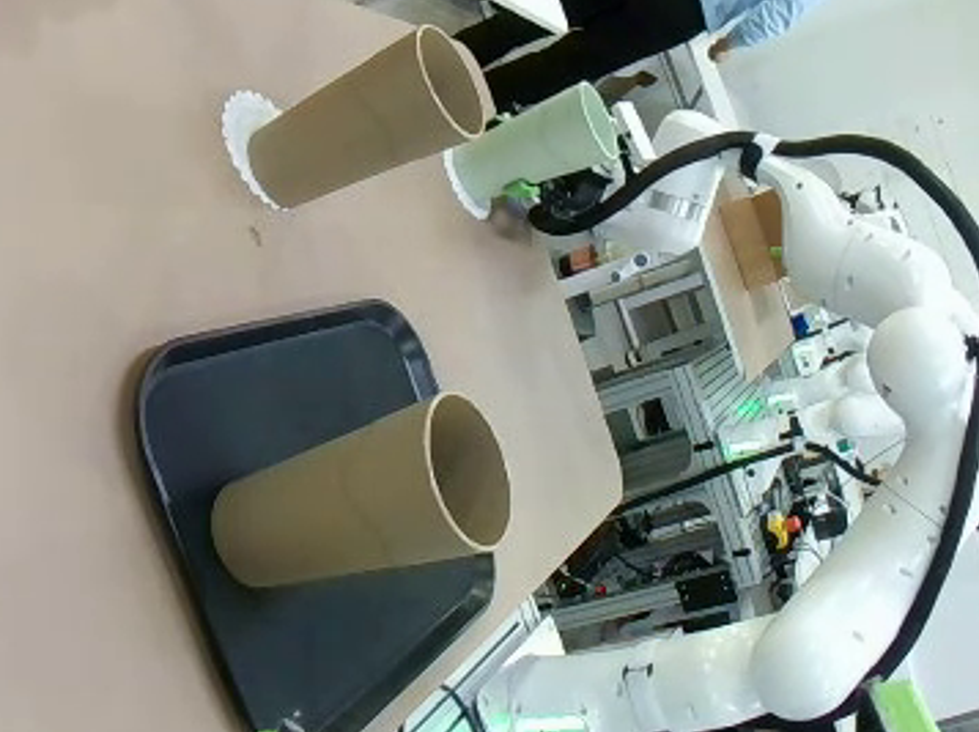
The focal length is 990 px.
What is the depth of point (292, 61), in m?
0.77
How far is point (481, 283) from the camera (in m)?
1.00
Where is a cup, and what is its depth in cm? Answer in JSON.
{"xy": [399, 492], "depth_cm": 48.9}
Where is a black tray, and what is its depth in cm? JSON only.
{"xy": [319, 653], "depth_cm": 61.4}
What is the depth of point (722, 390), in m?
2.84
